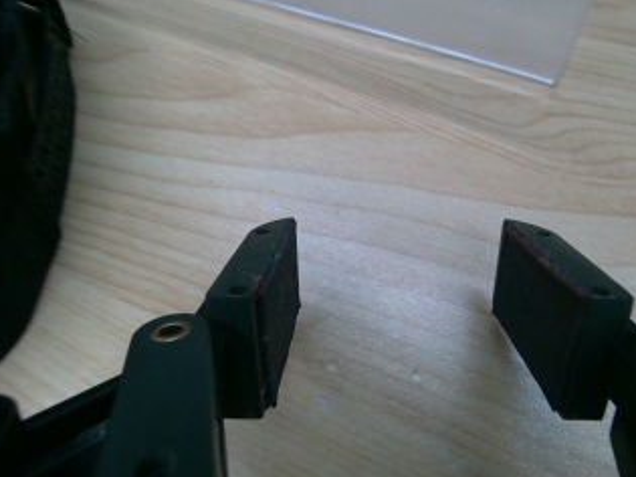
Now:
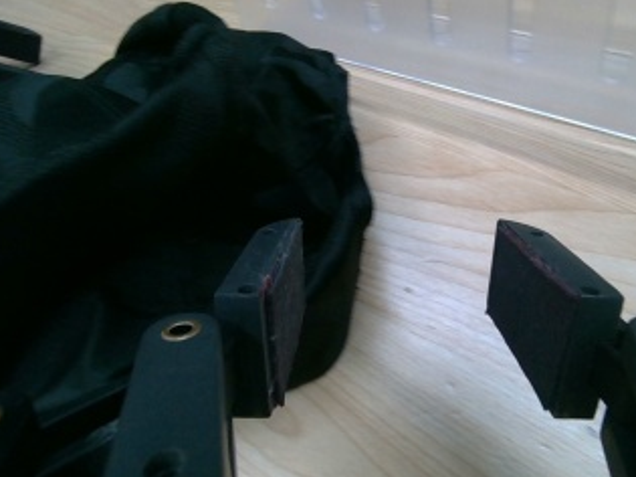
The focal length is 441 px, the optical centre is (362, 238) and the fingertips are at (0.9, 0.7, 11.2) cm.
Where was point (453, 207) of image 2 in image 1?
[201, 135]
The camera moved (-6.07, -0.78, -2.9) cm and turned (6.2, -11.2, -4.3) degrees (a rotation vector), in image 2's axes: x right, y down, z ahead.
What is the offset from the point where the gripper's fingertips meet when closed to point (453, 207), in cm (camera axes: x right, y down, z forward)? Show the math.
In image 1: (201, 135)
Lens distortion: small
Without the rotation = (201, 135) rotated by (-6.2, 11.2, 4.3) degrees = (301, 180)
Disparity in x = 301 - 453 = -152 px
Pixels from centre = 301 - 362 = -61 px
Depth = (focal length * move right - pixels from centre * move ahead) / disparity = (441 * (-6.07) - (-61) * (-2.9)) / (-152) = (-2676.87 - 176.9) / (-152) = -2853.77 / (-152) = 18.8 cm
Right of the camera = (x - centre x) * depth / focal length = (453 - 362) * 18.8 / 441 = 3.9 cm
Down from the camera = (y - centre y) * depth / focal length = (207 - 238) * 18.8 / 441 = -1.3 cm
From the fingertips = (right, down, depth) - fingertips = (3.9, -1.3, 18.8) - (0.9, 0.7, 11.2) = (3.0, -2.0, 7.6) cm
Between the fingers? no
